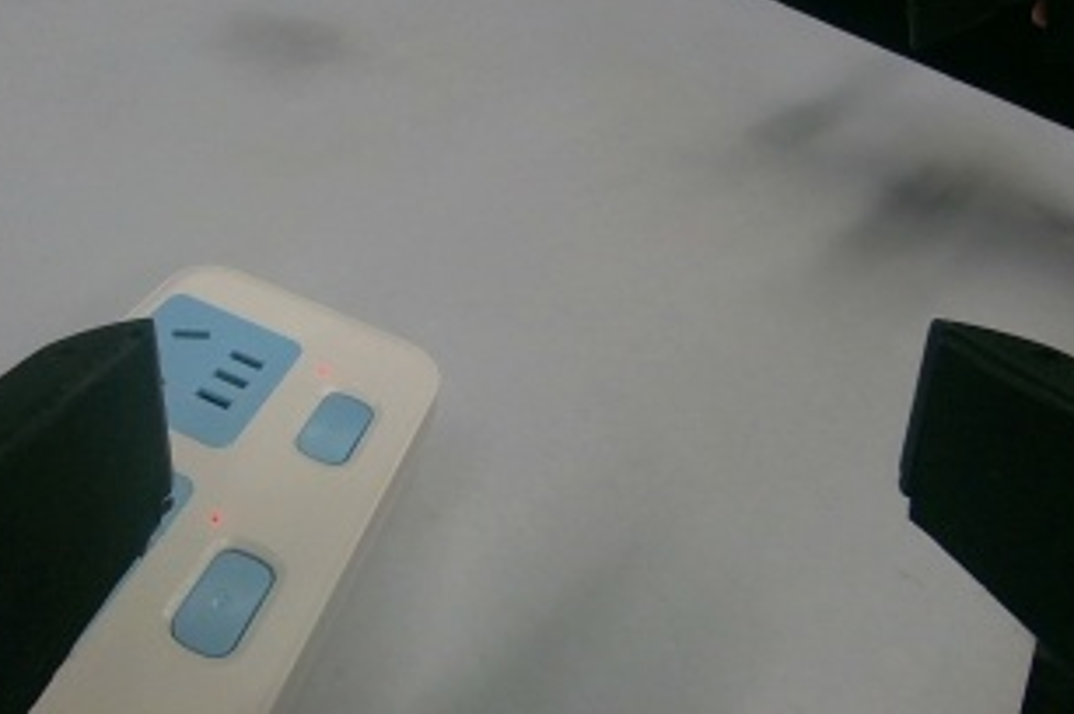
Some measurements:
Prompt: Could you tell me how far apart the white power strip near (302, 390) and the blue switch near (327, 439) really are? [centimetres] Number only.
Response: 1.4

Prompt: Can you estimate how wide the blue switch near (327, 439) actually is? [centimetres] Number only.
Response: 1.2

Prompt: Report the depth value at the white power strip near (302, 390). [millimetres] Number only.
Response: 166

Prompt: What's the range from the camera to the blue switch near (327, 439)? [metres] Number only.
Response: 0.158

